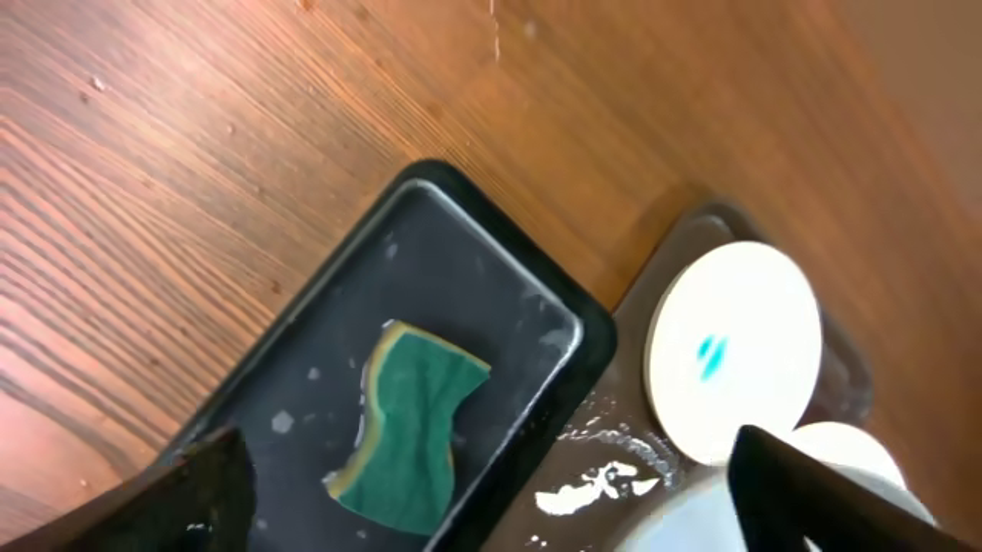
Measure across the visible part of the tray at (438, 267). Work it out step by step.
Actual size ≈ 19.6 cm
Opposite edges: (290, 305), (513, 495)
Size in pixels = sqrt((513 - 290)^2 + (495 - 305)^2) = 293 px
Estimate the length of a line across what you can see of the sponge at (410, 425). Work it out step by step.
Actual size ≈ 11.7 cm
Opposite edges: (376, 522), (441, 338)
Size in pixels = sqrt((441 - 376)^2 + (522 - 338)^2) = 195 px
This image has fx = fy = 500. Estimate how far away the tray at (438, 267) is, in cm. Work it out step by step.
Distance = focal length * actual size / size in pixels = 500 * 19.6 / 293 = 33.4 cm
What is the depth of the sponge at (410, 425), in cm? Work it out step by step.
Distance = focal length * actual size / size in pixels = 500 * 11.7 / 195 = 30.0 cm
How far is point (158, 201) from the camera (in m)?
0.27
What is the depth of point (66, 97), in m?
0.26
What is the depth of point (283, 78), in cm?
29.1
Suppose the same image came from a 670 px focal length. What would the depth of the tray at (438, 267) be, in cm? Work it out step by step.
Distance = focal length * actual size / size in pixels = 670 * 19.6 / 293 = 44.8 cm
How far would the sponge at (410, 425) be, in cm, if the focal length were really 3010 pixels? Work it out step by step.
Distance = focal length * actual size / size in pixels = 3010 * 11.7 / 195 = 180.6 cm
